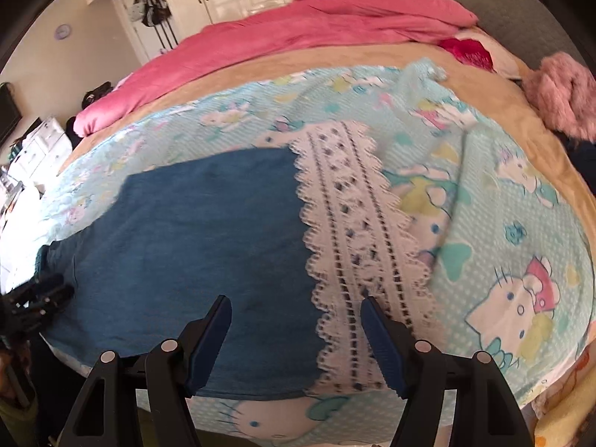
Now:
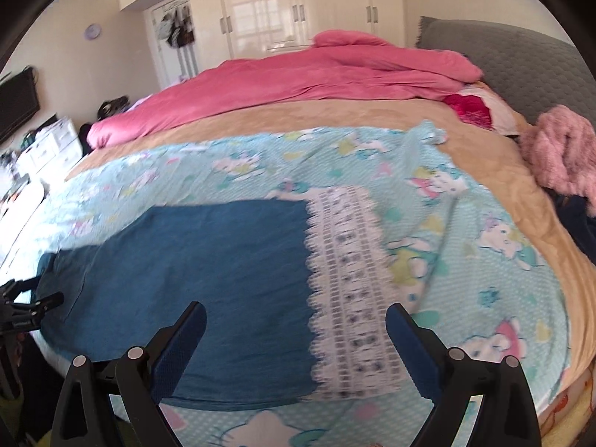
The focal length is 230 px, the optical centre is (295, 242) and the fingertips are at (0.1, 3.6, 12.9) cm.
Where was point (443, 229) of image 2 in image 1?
[458, 159]
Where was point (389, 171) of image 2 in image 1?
[390, 102]
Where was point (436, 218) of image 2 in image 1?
[449, 147]
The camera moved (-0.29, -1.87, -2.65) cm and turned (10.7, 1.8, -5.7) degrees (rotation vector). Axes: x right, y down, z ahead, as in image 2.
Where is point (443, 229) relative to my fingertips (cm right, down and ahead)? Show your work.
Match in image 1: (458, 159)
Lens distortion: too large to triangulate
Estimated depth ≈ 21.7 cm
Right of the camera ≈ 16.5 cm
Down from the camera ≈ -1.4 cm
From the fingertips = (right, down, depth) - fingertips = (16.5, -1.4, 21.7) - (0.1, 3.6, 12.9) = (16.4, -5.0, 8.8) cm
Is that point where the fingertips would close? no
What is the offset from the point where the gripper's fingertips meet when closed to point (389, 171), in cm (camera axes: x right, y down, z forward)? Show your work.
Match in image 1: (390, 102)
Lens distortion: too large to triangulate
Estimated depth ≈ 28.9 cm
Right of the camera ≈ 13.0 cm
Down from the camera ≈ -9.8 cm
From the fingertips = (right, down, depth) - fingertips = (13.0, -9.8, 28.9) - (0.1, 3.6, 12.9) = (12.9, -13.4, 16.0) cm
Is that point where the fingertips would close? no
